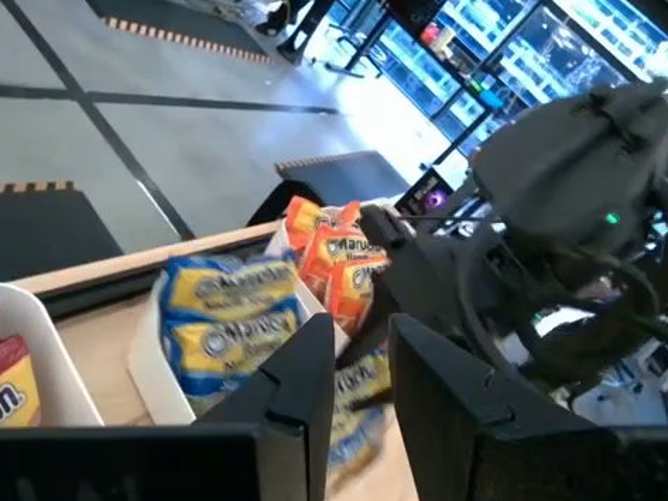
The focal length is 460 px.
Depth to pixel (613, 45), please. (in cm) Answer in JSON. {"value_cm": 363.2}
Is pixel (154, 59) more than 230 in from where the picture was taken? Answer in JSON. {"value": false}
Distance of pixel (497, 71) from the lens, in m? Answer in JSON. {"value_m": 3.940}
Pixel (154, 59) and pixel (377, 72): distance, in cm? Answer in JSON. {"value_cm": 244.4}
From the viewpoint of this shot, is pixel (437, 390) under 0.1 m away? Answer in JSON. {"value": true}
